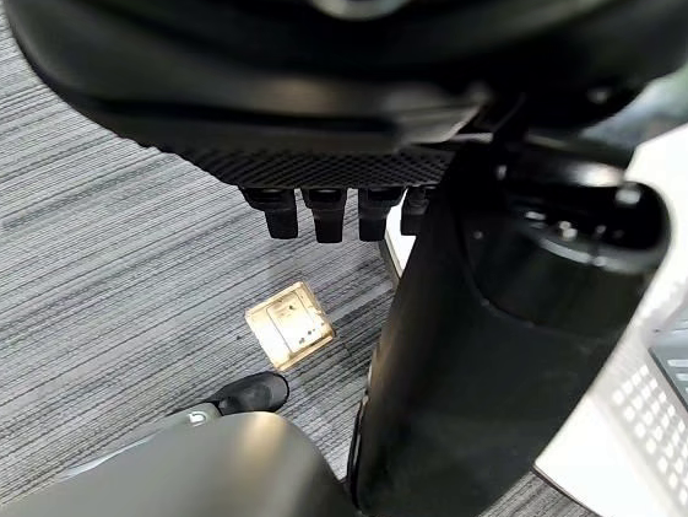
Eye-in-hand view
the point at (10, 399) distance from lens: 21.2 inches
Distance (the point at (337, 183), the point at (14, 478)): 28.1 inches
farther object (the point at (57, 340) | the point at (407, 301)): the point at (57, 340)
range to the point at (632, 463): 11.4 inches
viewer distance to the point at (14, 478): 20.3 inches
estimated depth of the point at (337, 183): 3.6 inches
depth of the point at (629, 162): 2.0 inches
